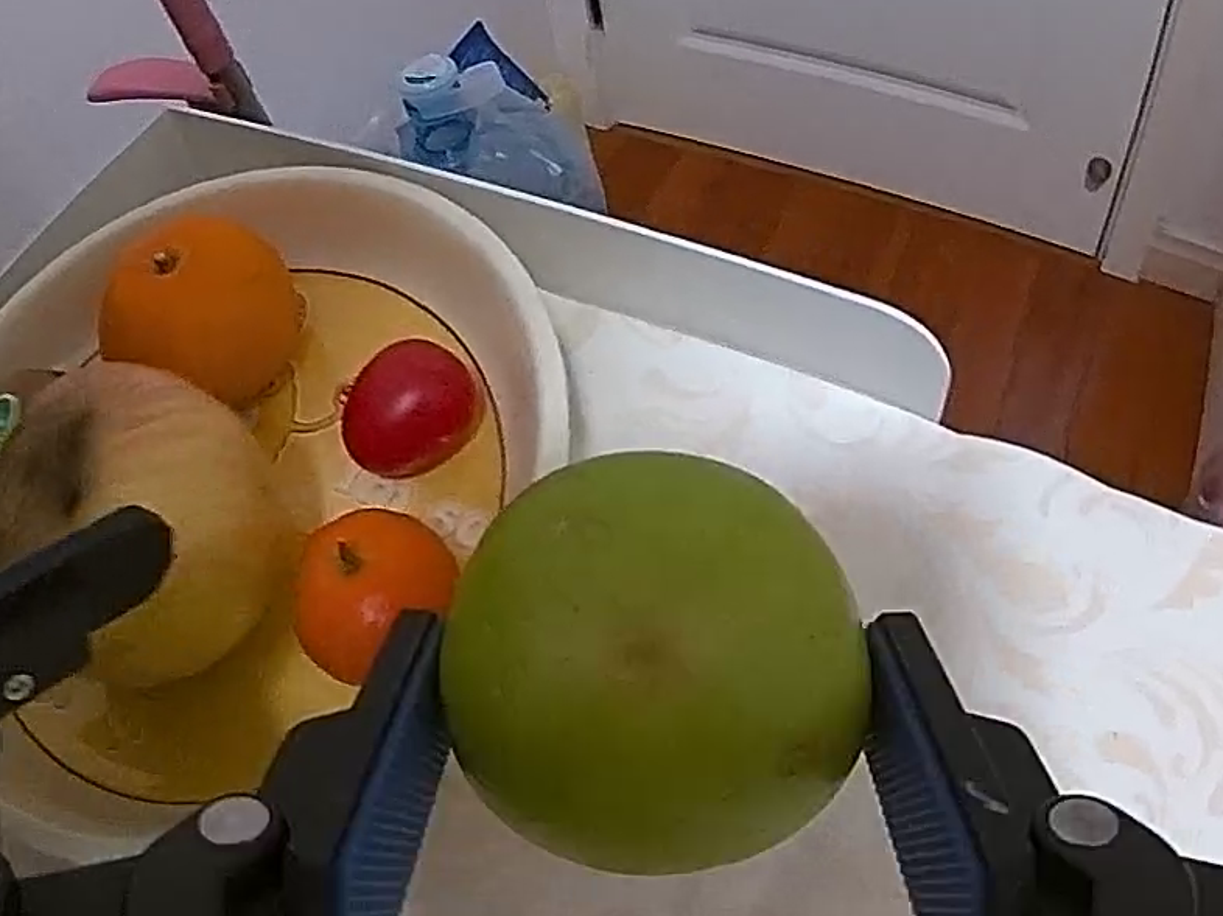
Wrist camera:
Across the image, toward the orange at (201, 299), which way does the red fruit at (417, 397) need to go? Left or right? left
Is the red fruit at (417, 397) narrower than 7 centimetres or not? Write 1 for yes and 0 for no. 1
